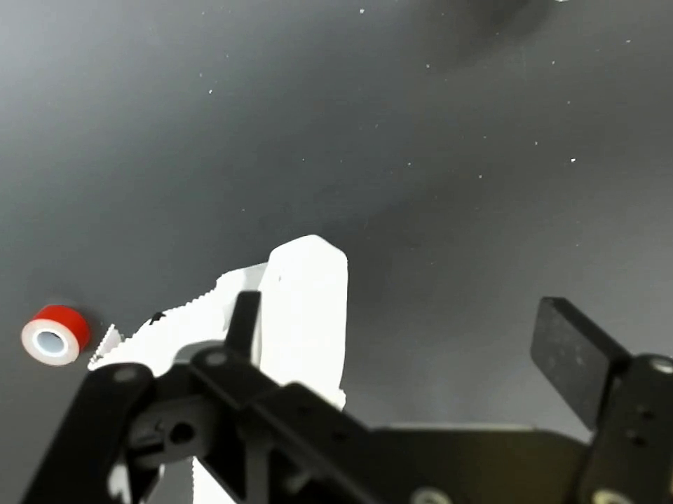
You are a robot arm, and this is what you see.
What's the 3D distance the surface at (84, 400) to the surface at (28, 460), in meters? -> 0.587
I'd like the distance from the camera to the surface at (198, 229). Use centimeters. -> 42.9
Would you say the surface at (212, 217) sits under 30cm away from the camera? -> No
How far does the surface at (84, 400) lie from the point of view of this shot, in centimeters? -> 9.7
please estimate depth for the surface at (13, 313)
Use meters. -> 0.467
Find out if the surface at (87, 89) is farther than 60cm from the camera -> No
